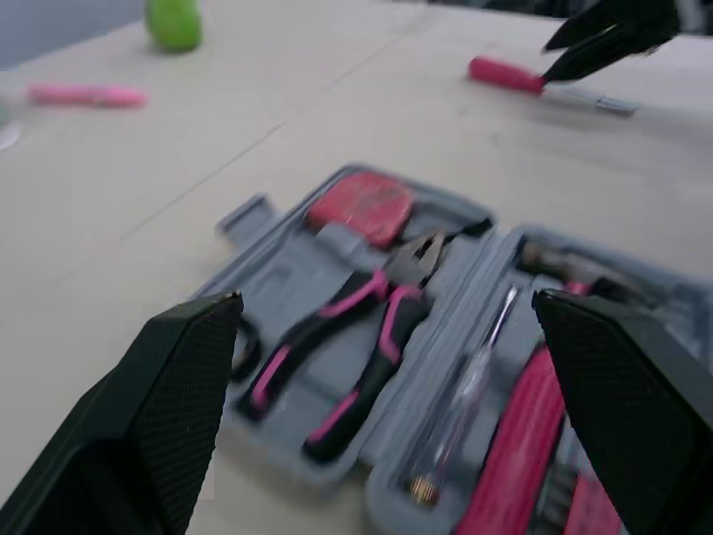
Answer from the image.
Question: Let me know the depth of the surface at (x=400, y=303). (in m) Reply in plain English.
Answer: The distance between the lens and the surface at (x=400, y=303) is 0.230 m.

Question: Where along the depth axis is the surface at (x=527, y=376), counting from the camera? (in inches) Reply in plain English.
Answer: Relative to the camera, the surface at (x=527, y=376) sits at a depth of 7.9 in.

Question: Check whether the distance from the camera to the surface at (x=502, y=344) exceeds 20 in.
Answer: Nope

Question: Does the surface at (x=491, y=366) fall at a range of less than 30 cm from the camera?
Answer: Yep

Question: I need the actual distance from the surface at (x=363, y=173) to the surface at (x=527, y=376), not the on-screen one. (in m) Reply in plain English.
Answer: A straight line from the surface at (x=363, y=173) to the surface at (x=527, y=376) would be 0.175 m long.

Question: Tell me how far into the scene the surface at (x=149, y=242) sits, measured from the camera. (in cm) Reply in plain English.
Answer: The camera is separated from the surface at (x=149, y=242) by 31.1 cm.

